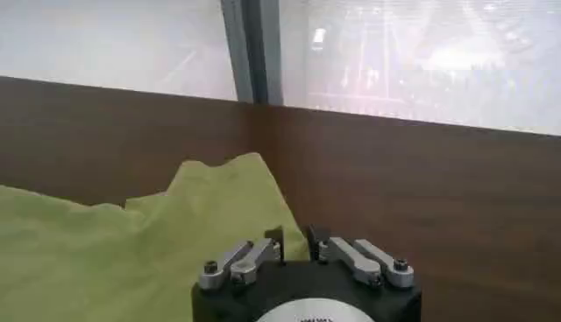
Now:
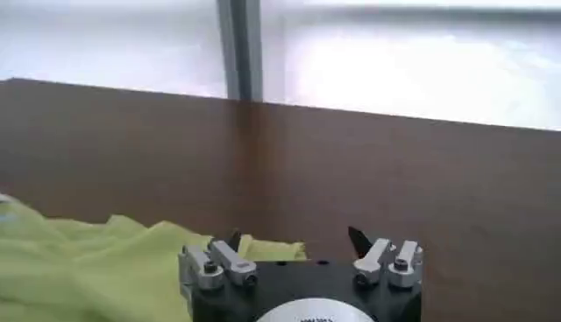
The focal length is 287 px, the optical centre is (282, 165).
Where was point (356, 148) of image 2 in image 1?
[470, 216]
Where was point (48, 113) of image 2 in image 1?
[4, 114]
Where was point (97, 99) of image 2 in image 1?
[74, 91]
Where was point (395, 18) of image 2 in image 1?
out of view
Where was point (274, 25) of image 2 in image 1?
out of view
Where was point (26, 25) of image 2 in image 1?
out of view
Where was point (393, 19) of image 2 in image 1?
out of view
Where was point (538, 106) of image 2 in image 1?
out of view
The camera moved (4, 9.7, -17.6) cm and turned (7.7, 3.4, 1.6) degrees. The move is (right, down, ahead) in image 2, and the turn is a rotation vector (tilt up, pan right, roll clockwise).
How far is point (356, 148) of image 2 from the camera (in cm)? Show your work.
In image 1: (470, 216)
Lens distortion: small
With the camera's turn undone = (470, 216) rotated by (-7.7, -3.4, -1.6) degrees = (454, 249)
Disparity in y = 249 - 148 = 101 px
Pixels from centre = 249 - 165 = 84 px
Depth = (focal length · move down - pixels from centre · move ahead) / disparity = (287 · 9.7 - 84 · (-17.6)) / 101 = (2783.9 - (-1478.4)) / 101 = 4262.3 / 101 = 42.2 cm
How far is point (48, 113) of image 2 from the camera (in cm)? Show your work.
In image 1: (4, 114)
Lens distortion: small
With the camera's turn undone = (4, 114) rotated by (-7.7, -3.4, -1.6) degrees = (-28, 160)
Disparity in x = -28 - 48 = -76 px
Pixels from centre = -28 - 282 = -310 px
Depth = (focal length · move right - pixels from centre · move ahead) / disparity = (287 · 4 - (-310) · (-17.6)) / (-76) = (1148 - 5456) / (-76) = -4308 / (-76) = 56.7 cm
